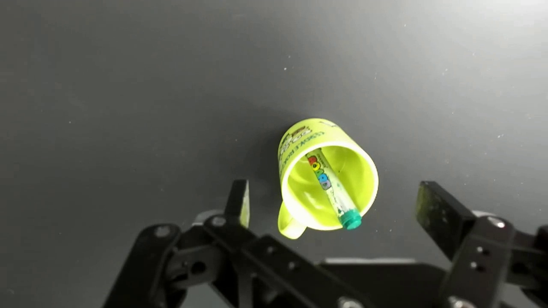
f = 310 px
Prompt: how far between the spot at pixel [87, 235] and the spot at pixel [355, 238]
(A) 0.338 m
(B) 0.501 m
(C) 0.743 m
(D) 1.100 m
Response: A

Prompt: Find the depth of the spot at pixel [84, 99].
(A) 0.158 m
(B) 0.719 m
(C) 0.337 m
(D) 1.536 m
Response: C

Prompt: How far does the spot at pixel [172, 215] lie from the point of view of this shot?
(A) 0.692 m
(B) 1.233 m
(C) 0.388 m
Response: C

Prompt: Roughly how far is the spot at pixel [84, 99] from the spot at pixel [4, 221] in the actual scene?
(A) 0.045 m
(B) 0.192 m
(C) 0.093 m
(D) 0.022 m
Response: B

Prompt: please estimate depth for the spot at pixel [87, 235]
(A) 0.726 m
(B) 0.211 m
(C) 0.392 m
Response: C

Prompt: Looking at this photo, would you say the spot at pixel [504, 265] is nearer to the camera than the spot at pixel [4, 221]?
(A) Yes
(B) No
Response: A

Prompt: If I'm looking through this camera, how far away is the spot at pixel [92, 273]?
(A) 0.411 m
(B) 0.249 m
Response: A

